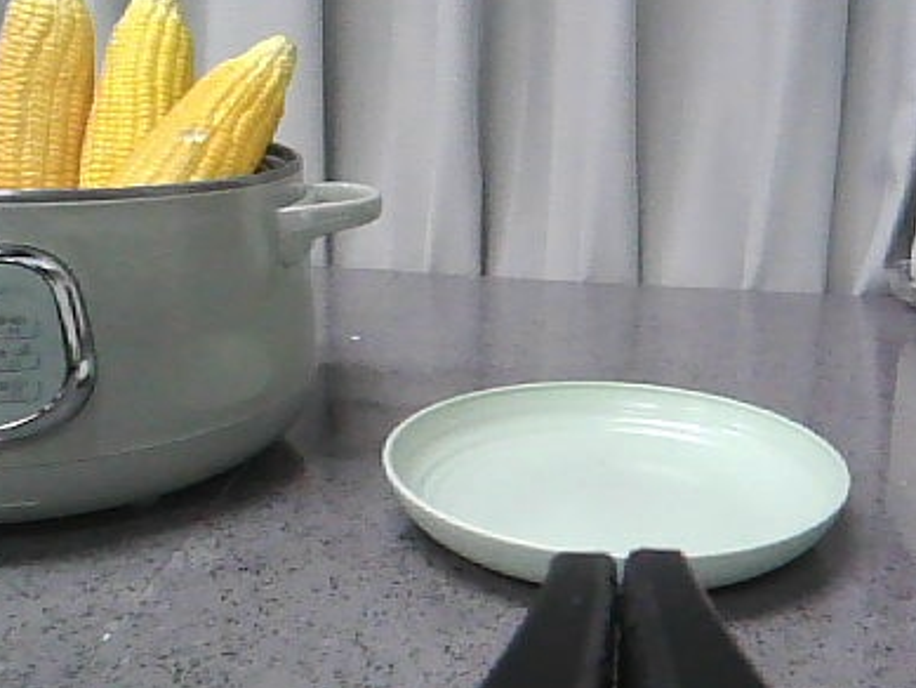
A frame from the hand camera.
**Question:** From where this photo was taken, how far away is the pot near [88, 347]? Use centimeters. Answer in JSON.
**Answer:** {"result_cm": 42.9}

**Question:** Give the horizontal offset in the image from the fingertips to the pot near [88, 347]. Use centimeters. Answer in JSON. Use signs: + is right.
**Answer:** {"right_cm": -19.4}

